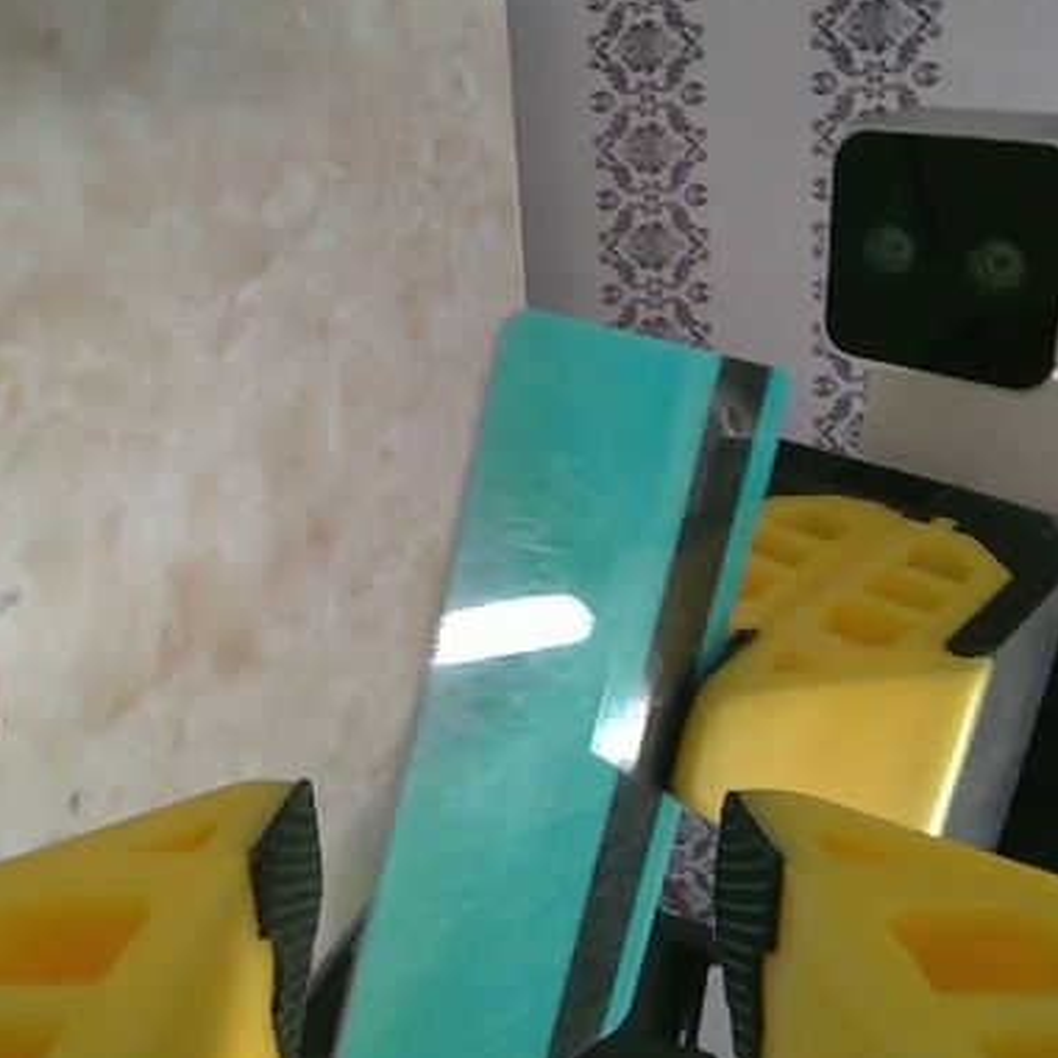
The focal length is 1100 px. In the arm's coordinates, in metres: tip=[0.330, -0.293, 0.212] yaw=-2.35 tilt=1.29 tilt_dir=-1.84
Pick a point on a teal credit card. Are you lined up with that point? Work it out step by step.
Teal credit card: at (625, 449)
Where the gripper would land if it went straight down: (426, 827)
Offset right in the image ≈ 0.011 m
Offset up in the image ≈ 0.033 m
Image right, in the arm's axes = (cos(yaw), sin(yaw)) = (cos(-2.35), sin(-2.35)) = (-0.703, -0.711)
Image up, in the arm's axes = (-sin(yaw), cos(yaw)) = (0.711, -0.703)
Move = offset right × image right + offset up × image up = 0.011 × (-0.703, -0.711) + 0.033 × (0.711, -0.703) = (0.016, -0.031) m
Target = tip + move = (0.330, -0.293) + (0.016, -0.031) = (0.346, -0.324) m
Length of the move = √(0.016² + (-0.031)²) = 0.035 m
Lined up (within 0.02 m)? 0.035 ≥ 0.02, so no
